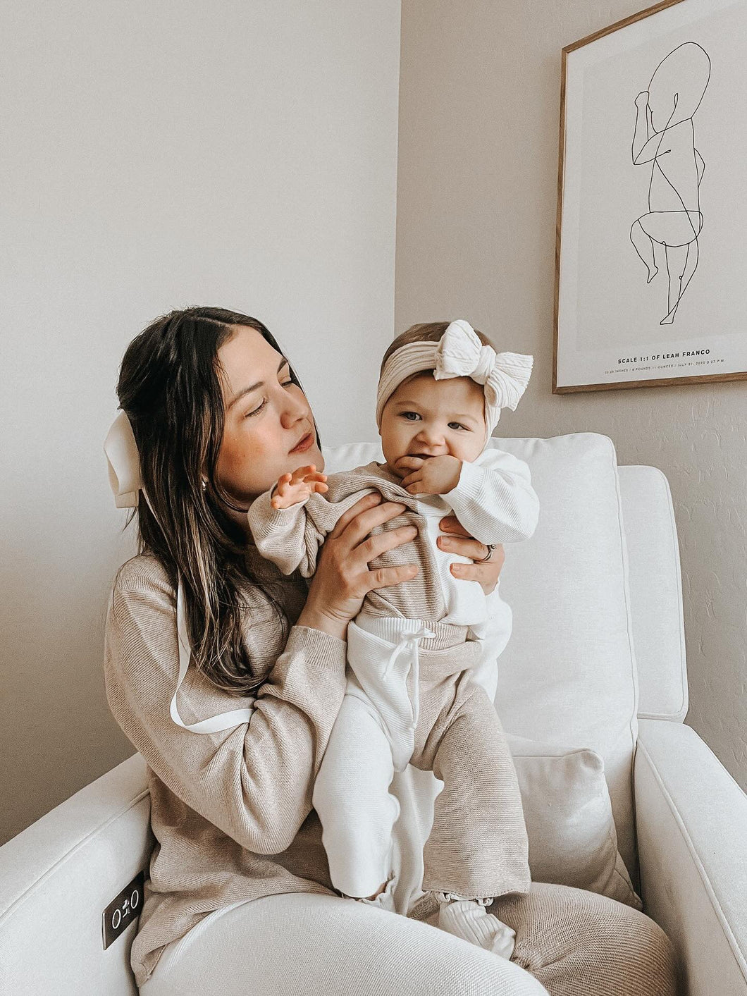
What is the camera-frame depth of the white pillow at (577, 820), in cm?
99.6
